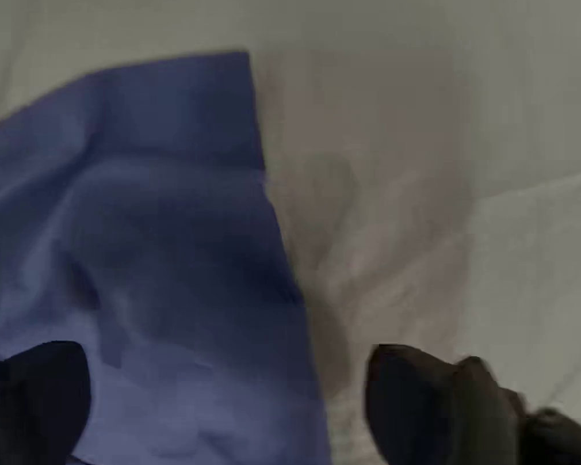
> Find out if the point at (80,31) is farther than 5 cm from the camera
Yes
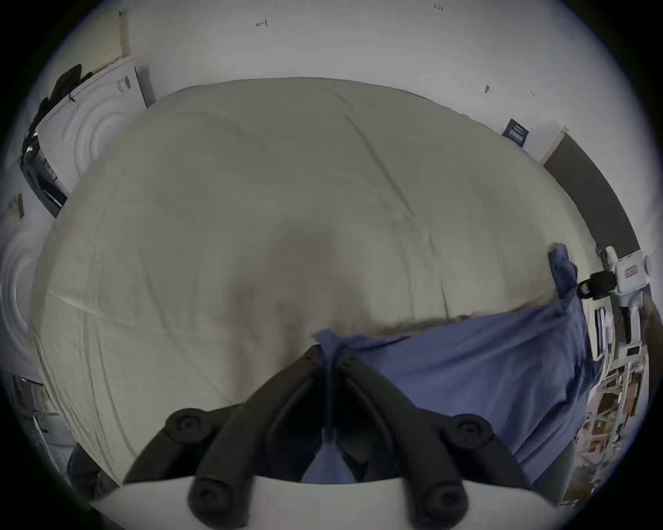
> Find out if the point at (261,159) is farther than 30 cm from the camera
No
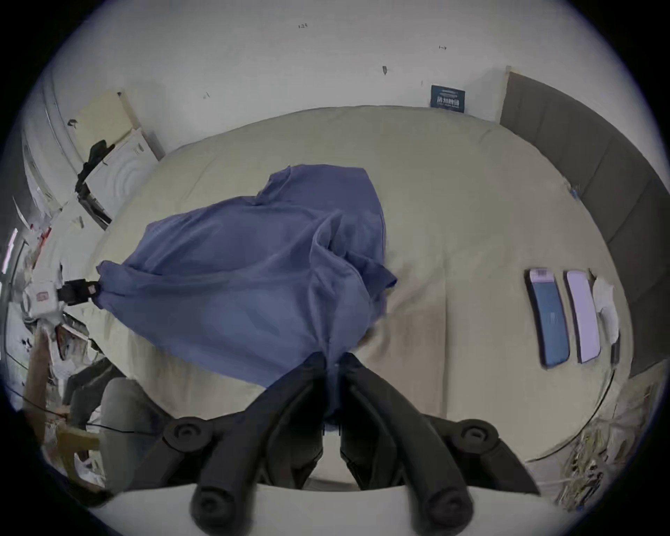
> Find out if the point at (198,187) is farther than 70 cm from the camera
No
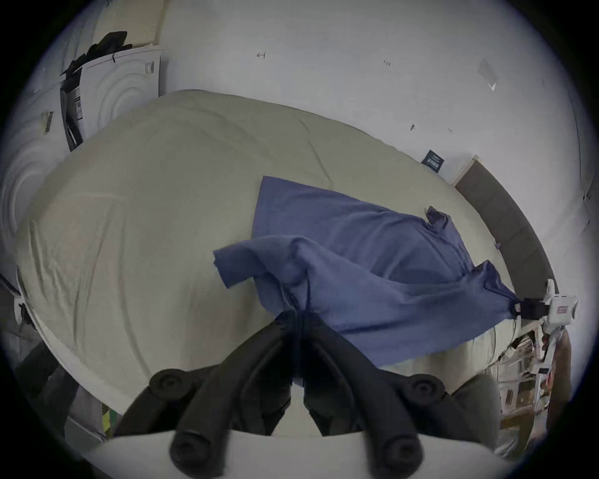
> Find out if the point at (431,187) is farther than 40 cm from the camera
Yes
